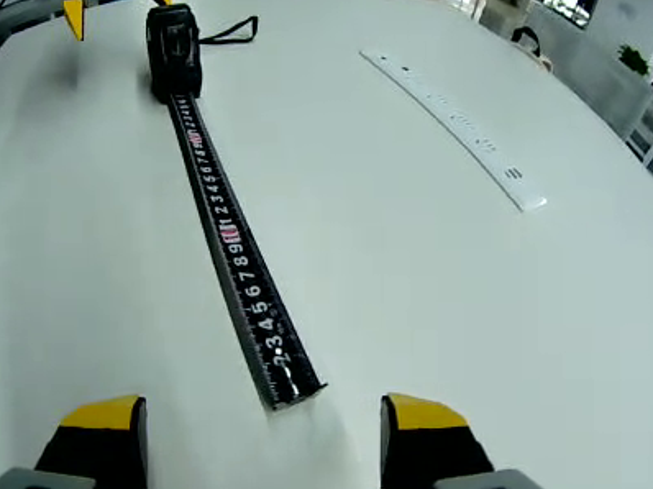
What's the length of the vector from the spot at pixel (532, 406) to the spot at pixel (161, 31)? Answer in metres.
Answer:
0.399
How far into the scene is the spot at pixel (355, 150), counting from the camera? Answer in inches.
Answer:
11.0
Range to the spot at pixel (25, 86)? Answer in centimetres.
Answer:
27.7
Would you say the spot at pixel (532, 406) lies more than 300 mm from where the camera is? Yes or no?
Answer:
No
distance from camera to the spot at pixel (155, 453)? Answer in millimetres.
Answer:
126
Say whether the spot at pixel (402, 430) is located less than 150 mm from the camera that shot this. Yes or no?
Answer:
Yes
